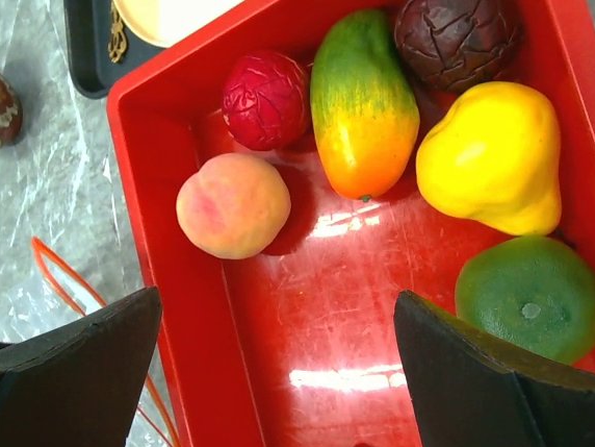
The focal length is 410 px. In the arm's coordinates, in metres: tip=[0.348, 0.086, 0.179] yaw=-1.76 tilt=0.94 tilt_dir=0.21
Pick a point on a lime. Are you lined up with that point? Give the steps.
Lime: at (526, 291)
Going straight down, the gripper lands at: (390, 268)
Error right in the picture ≈ 0.084 m
Error up in the picture ≈ -0.005 m
Picture right, in the arm's axes = (cos(yaw), sin(yaw)) = (cos(-1.76), sin(-1.76)) = (-0.188, -0.982)
Picture up, in the arm's axes = (-sin(yaw), cos(yaw)) = (0.982, -0.188)
Move = error right · picture right + error up · picture up = 0.084 · (-0.188, -0.982) + (-0.005) · (0.982, -0.188) = (-0.021, -0.082) m
New position = tip + move = (0.348, 0.086) + (-0.021, -0.082) = (0.327, 0.004) m
Length of the move = √((-0.021)² + (-0.082)²) = 0.085 m
Lined up (within 0.02 m)? 0.085 ≥ 0.02, so no
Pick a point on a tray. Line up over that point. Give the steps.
Tray: at (284, 370)
Going straight down, the gripper lands at: (390, 268)
Error right in the picture ≈ -0.085 m
Error up in the picture ≈ -0.087 m
Picture right, in the arm's axes = (cos(yaw), sin(yaw)) = (cos(-1.76), sin(-1.76)) = (-0.188, -0.982)
Picture up, in the arm's axes = (-sin(yaw), cos(yaw)) = (0.982, -0.188)
Move = error right · picture right + error up · picture up = -0.085 · (-0.188, -0.982) + (-0.087) · (0.982, -0.188) = (-0.069, 0.100) m
New position = tip + move = (0.348, 0.086) + (-0.069, 0.100) = (0.279, 0.186) m
Length of the move = √((-0.069)² + 0.100²) = 0.121 m
Already lined up (within 0.02 m)? 0.121 ≥ 0.02, so no
